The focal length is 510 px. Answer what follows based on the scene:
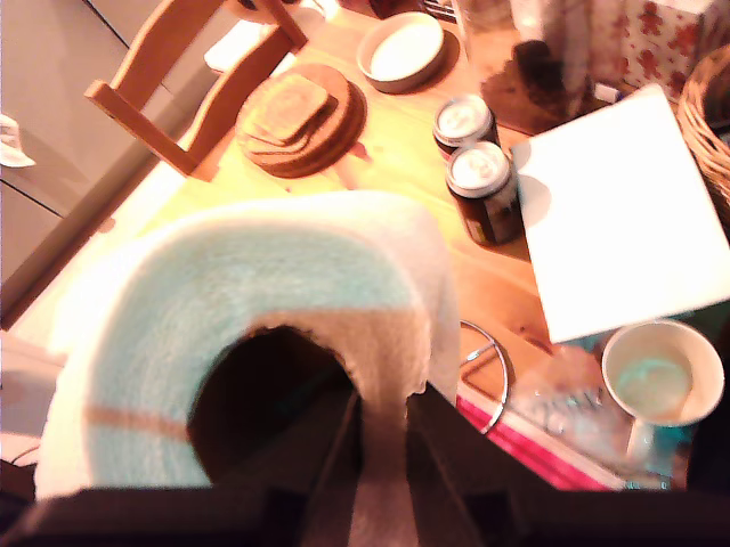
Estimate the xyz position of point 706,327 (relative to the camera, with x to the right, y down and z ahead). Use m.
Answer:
(0.285, 0.044, 0.443)

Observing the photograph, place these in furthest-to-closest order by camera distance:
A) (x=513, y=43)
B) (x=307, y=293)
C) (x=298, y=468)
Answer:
1. (x=513, y=43)
2. (x=307, y=293)
3. (x=298, y=468)

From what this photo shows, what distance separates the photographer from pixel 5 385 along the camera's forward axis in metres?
0.331

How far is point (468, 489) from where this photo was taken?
7.8 centimetres

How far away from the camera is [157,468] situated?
11.6 cm

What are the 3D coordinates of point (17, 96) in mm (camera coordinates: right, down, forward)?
(-1223, -622, 1778)

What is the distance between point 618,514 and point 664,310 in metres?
0.408

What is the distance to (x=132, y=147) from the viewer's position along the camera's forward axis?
2.118m

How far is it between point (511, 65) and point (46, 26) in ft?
5.839

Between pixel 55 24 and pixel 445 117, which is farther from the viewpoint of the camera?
pixel 55 24

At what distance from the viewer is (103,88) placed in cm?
72.0

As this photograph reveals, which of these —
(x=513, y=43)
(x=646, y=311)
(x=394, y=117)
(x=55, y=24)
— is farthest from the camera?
(x=55, y=24)

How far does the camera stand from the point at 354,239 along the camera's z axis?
0.109 meters

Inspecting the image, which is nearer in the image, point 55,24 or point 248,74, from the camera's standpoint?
point 248,74

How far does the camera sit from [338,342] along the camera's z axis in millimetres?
113

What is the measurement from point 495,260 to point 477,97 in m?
0.174

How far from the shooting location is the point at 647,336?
0.428m

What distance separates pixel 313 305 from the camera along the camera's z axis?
11.2 centimetres

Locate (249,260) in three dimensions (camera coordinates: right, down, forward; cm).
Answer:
(-2.6, -0.3, 11.0)

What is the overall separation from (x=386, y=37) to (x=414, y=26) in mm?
44

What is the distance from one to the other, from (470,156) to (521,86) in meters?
0.169

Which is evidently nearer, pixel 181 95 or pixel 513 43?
pixel 513 43

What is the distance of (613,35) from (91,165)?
2.036m
